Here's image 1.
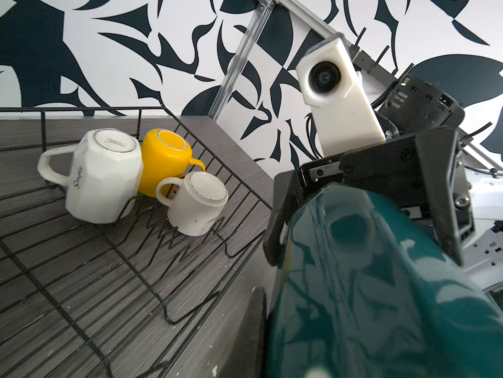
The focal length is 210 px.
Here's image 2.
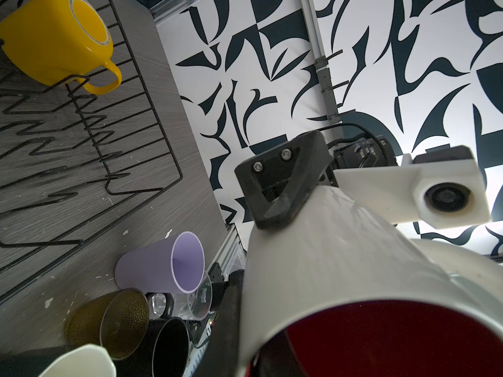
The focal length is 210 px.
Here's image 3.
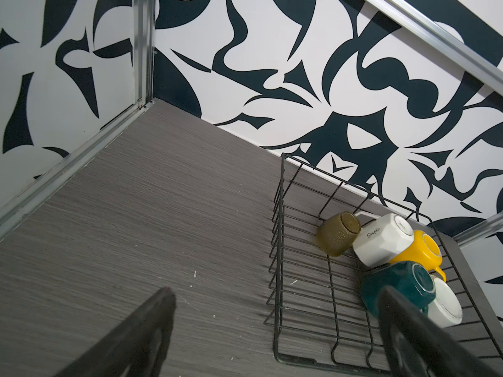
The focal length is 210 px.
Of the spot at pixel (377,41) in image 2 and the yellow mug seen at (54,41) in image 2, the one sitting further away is the spot at pixel (377,41) in image 2.
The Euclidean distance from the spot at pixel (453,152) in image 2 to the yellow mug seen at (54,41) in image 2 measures 402 millimetres.
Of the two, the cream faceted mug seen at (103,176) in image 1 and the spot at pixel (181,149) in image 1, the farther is the spot at pixel (181,149) in image 1.
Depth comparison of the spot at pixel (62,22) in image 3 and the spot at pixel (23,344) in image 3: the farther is the spot at pixel (62,22) in image 3.
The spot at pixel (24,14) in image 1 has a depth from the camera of 363 millimetres.
